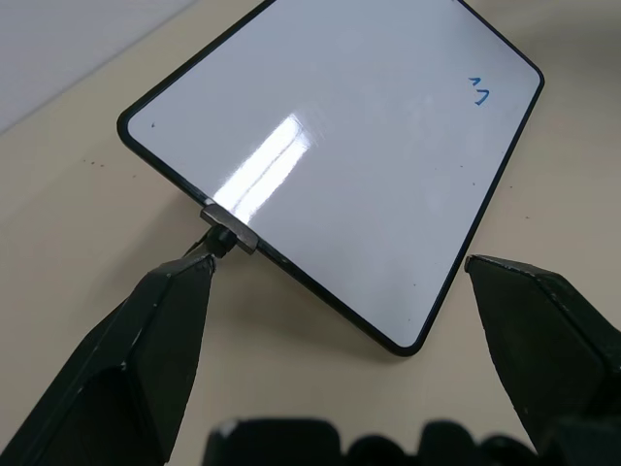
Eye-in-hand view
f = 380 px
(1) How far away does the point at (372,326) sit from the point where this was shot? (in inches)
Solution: ~8.2 inches
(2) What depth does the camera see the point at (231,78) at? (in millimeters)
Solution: ~219 millimeters
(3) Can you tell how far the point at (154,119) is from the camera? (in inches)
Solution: ~7.8 inches
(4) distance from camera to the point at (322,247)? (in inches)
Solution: ~8.5 inches
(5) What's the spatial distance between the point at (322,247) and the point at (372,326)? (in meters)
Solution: ~0.052 meters
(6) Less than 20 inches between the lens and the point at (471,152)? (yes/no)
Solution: yes
